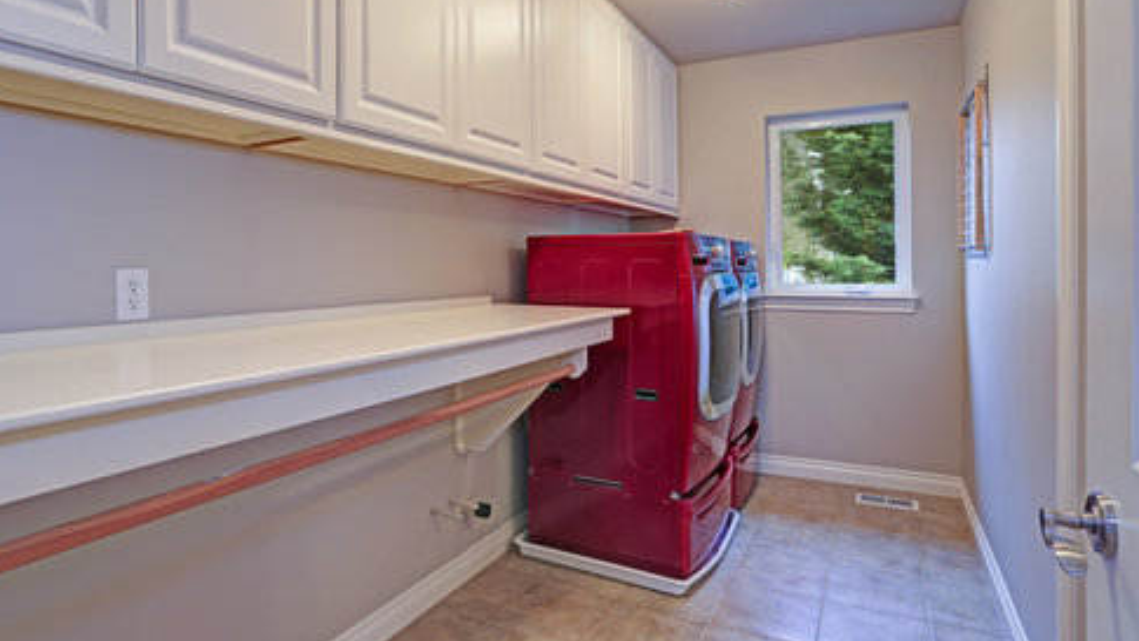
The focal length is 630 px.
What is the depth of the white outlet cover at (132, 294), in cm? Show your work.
Edges: (131, 267), (133, 321)
Physical span: about 11.0 cm
Apparent span = sqrt((133 - 131)^2 + (321 - 267)^2) = 54 px
Depth = focal length * physical span / apparent span = 630 * 11.0 / 54 = 128.3 cm
